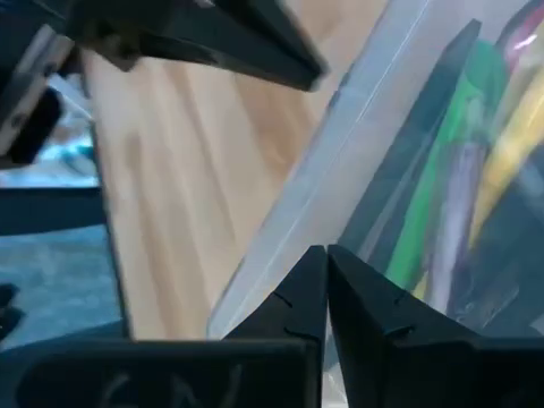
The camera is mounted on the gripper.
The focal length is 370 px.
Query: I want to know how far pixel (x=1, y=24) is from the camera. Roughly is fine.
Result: Around 13 centimeters
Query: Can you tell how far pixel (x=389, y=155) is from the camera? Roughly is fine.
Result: Around 14 centimeters
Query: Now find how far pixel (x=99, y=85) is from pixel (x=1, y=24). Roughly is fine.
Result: Around 26 centimeters
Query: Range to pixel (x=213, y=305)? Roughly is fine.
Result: Around 23 centimeters
